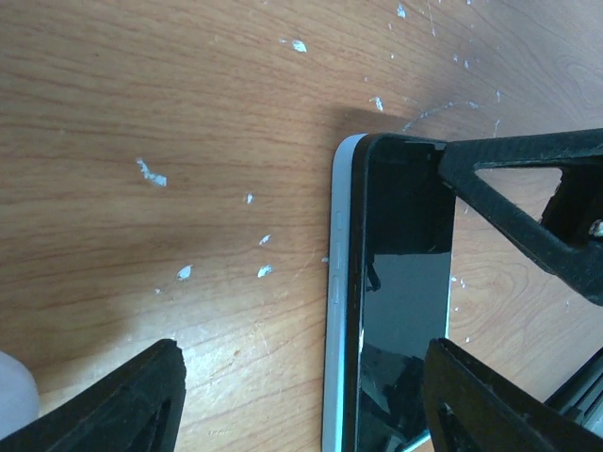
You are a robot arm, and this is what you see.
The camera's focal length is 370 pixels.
<question>Estimate the straight-line distance from the gripper tips to the phone at column 392, row 204.
[A] 12.8 cm
[B] 7.7 cm</question>
<answer>[B]</answer>
